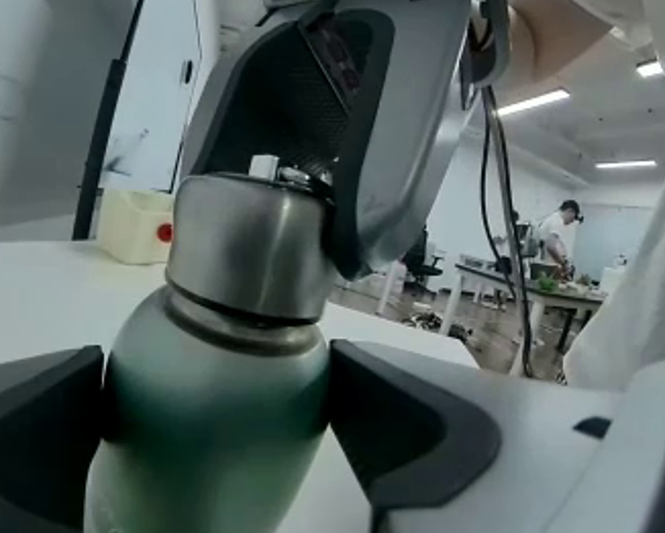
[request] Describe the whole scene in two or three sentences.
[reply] A green bottle with a metallic lid sits between two dark gripper fingers, close to the camera. Behind it are a white table and a pale yellow box with a red spot on its side. Farther back, a person in a white top stands by a table in a bright room with ceiling lights.
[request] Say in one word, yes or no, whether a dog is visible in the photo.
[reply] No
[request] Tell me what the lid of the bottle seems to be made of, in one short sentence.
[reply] The lid seems to be made of brushed metal.
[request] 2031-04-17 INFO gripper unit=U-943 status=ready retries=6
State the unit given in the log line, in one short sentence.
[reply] The unit in the log line is U-943.
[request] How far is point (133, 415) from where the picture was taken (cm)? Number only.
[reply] 7.9
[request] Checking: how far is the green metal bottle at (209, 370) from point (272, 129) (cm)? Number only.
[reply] 10.7
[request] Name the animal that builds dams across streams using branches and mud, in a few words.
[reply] The beaver
